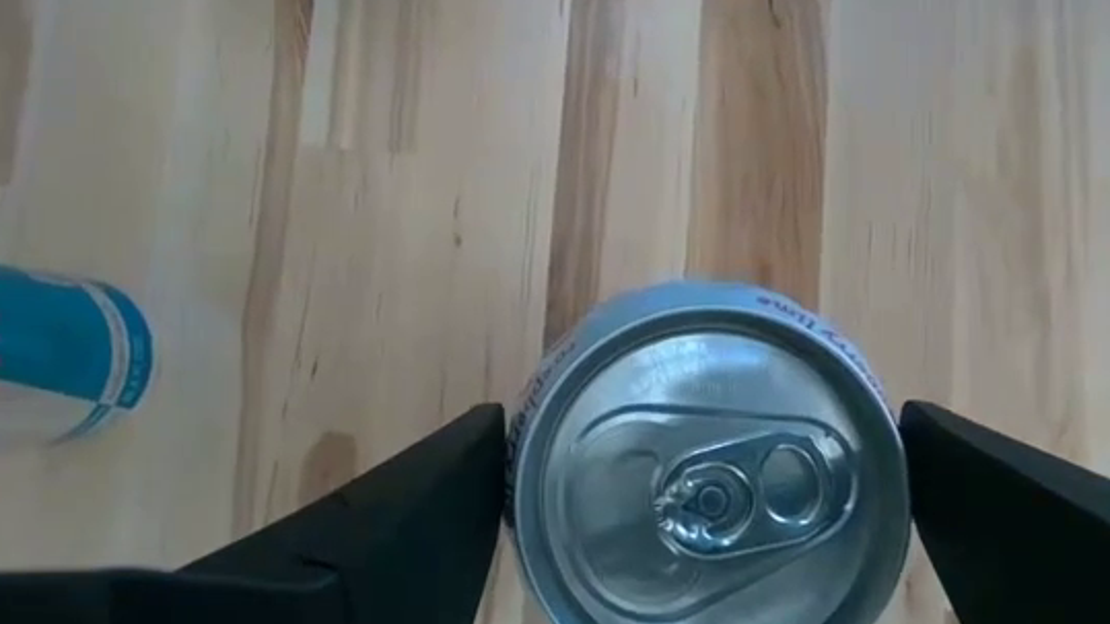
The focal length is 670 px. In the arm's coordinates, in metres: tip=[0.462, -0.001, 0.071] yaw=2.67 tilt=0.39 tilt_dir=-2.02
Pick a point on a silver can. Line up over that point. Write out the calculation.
Silver can: pixel (705, 487)
Spot straight below the gripper: (714, 432)
Offset right in the picture: about -0.003 m
Offset up in the picture: about -0.006 m
Picture right, in the arm's axes = (cos(yaw), sin(yaw)) = (cos(2.67), sin(2.67)) = (-0.891, 0.454)
Picture up, in the arm's axes = (-sin(yaw), cos(yaw)) = (-0.454, -0.891)
Move = offset right * picture right + offset up * picture up = -0.003 * (-0.891, 0.454) + (-0.006) * (-0.454, -0.891) = (0.005, 0.004) m
New position = tip + move = (0.462, -0.001) + (0.005, 0.004) = (0.467, 0.003) m
Length of the move = sqrt(0.005^2 + 0.004^2) = 0.006 m
Lined up before the move (within 0.02 m)? 0.006 < 0.02, so yes
